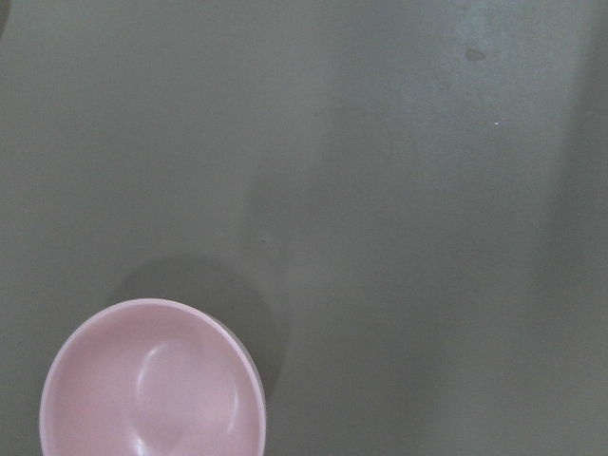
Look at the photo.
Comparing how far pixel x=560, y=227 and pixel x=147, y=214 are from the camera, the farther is pixel x=147, y=214.
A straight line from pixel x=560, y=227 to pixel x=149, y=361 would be 281 mm long.
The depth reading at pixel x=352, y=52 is 306 mm.
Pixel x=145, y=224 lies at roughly 316 mm from the camera.
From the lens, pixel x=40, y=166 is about 334 mm away.
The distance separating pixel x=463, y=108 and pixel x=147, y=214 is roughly 230 mm.
